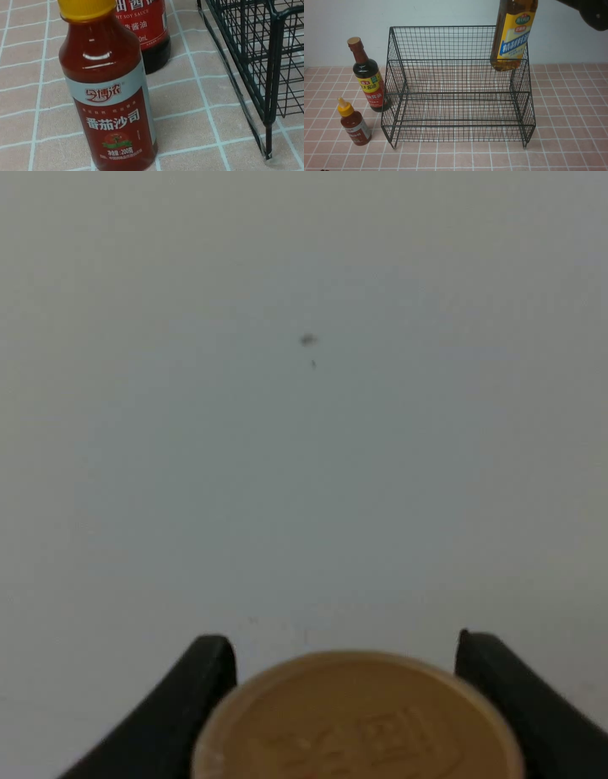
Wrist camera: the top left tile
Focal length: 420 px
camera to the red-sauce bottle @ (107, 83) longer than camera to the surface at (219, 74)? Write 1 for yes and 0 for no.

0

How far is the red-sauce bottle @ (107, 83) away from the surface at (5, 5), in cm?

roughly 35.2 cm

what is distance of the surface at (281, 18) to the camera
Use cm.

roughly 22.4 cm

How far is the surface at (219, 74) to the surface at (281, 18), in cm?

roughly 16.0 cm

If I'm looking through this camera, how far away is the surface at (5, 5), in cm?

roughly 54.9 cm

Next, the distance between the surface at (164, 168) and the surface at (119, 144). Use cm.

roughly 4.2 cm

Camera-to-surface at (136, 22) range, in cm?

roughly 36.0 cm

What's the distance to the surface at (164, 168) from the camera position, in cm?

roughly 30.3 cm

